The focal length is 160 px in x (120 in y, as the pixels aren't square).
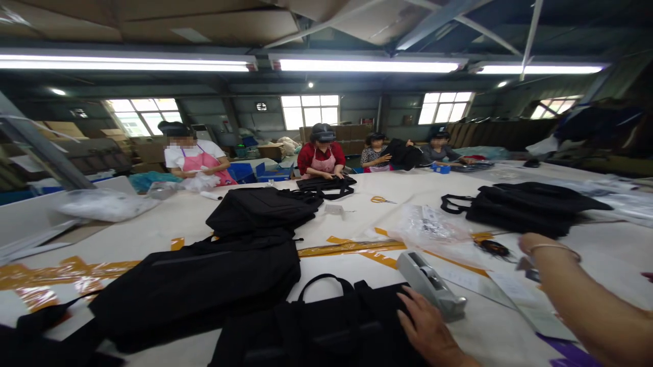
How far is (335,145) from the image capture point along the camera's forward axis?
149.3 centimetres

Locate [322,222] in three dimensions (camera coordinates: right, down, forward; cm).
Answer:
(-0.4, 29.9, 92.4)

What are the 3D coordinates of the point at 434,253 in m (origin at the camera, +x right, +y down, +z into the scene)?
(0.464, 0.386, 0.662)

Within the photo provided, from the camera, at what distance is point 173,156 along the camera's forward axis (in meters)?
1.53

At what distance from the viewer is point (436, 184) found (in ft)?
4.83

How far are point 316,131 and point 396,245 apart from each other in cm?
109.3

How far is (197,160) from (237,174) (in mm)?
1353

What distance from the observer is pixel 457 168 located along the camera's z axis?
1.88 metres

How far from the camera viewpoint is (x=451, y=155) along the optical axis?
2250 millimetres

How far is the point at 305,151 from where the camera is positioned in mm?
1462

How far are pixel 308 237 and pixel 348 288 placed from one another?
33.7cm

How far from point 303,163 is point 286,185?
323 mm

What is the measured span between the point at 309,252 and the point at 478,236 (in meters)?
0.85

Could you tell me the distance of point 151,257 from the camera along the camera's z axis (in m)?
0.62

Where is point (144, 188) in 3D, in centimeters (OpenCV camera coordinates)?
(-365.4, 10.9, 322.3)

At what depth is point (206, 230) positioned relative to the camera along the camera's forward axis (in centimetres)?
96.6

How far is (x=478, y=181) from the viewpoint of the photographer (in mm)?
1572
